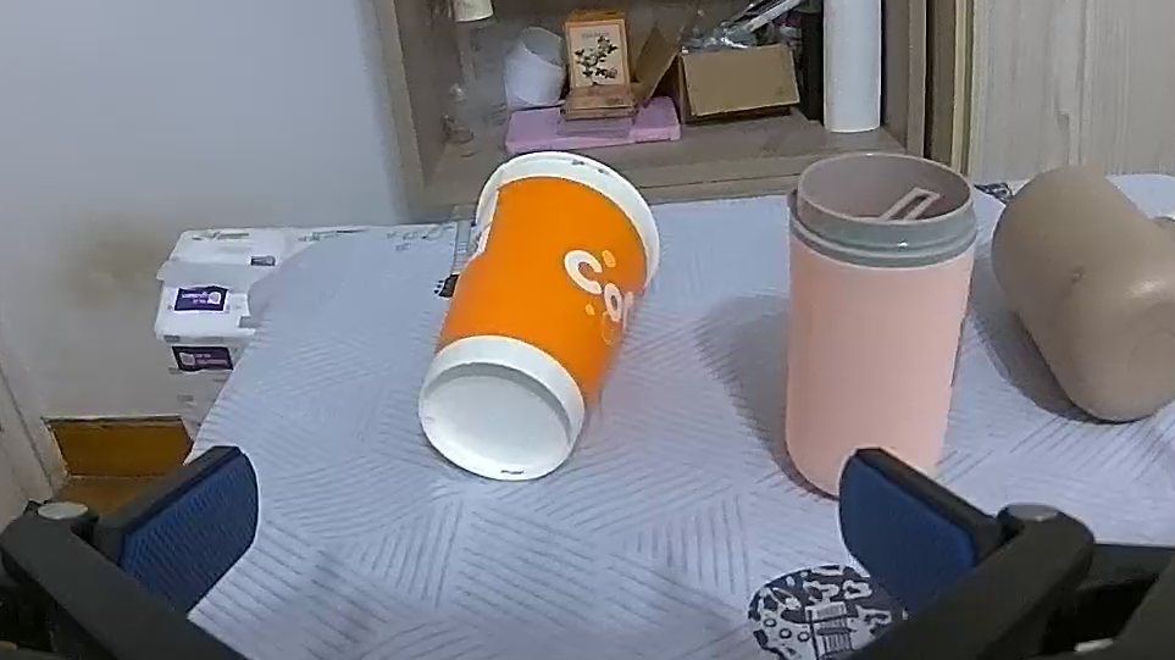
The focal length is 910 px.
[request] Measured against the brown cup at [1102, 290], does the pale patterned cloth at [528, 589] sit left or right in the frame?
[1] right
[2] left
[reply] 2
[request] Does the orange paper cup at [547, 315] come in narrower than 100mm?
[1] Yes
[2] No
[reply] 1
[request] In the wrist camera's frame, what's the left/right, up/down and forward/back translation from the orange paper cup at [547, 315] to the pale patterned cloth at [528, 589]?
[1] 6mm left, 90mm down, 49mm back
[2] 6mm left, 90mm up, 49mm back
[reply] 1
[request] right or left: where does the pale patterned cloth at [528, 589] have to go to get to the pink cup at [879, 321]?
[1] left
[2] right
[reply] 2
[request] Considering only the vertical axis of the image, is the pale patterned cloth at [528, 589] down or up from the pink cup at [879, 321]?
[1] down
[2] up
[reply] 1
